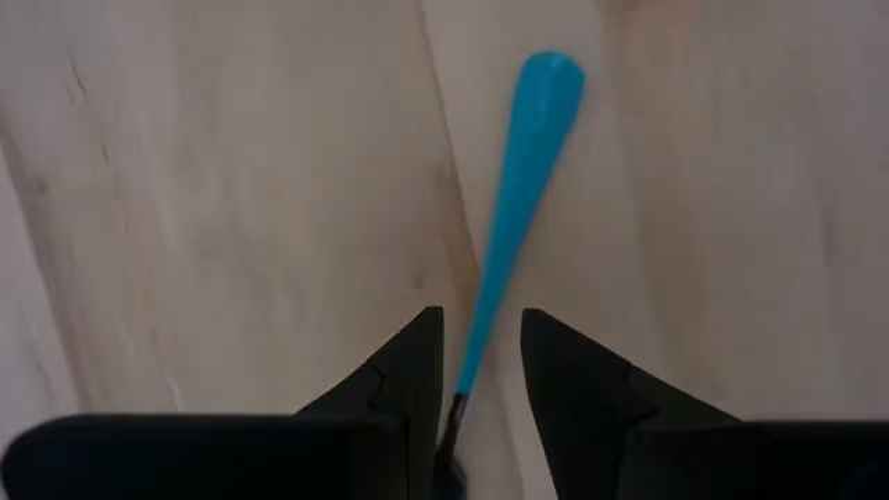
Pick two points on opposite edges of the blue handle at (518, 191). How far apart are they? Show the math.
Actual span ≈ 10.0 cm
Endpoints: (458, 392), (560, 54)
Apparent span = √((560 − 458)² + (392 − 54)²) = 353 px
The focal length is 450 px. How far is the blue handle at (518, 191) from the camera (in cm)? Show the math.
Distance from the camera = focal length × actual span ÷ apparent span = 450 × 10.0 ÷ 353 = 12.7 cm
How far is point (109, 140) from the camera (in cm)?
13.8
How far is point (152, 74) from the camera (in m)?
0.135
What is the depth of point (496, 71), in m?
0.127
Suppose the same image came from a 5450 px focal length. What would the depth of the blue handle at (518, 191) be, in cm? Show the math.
Distance from the camera = focal length × actual span ÷ apparent span = 5450 × 10.0 ÷ 353 = 154.4 cm
